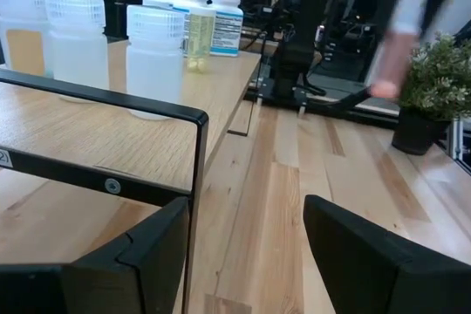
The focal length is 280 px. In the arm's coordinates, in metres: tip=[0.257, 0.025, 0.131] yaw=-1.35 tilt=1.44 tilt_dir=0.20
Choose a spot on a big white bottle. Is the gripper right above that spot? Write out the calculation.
Big white bottle: at (76, 16)
Where the gripper would land: below the picture
Offset right in the picture ≈ -0.100 m
Offset up in the picture ≈ 0.089 m
Picture right, in the arm's axes = (cos(yaw), sin(yaw)) = (cos(-1.35), sin(-1.35)) = (0.219, -0.976)
Picture up, in the arm's axes = (-sin(yaw), cos(yaw)) = (0.976, 0.219)
Move = offset right × picture right + offset up × picture up = -0.100 × (0.219, -0.976) + 0.089 × (0.976, 0.219) = (0.065, 0.117) m
Goal = tip + move = (0.257, 0.025) + (0.065, 0.117) = (0.322, 0.142) m
Length of the move = √(0.065² + 0.117²) = 0.134 m
Lined up (within 0.02 m)? 0.134 ≥ 0.02, so no
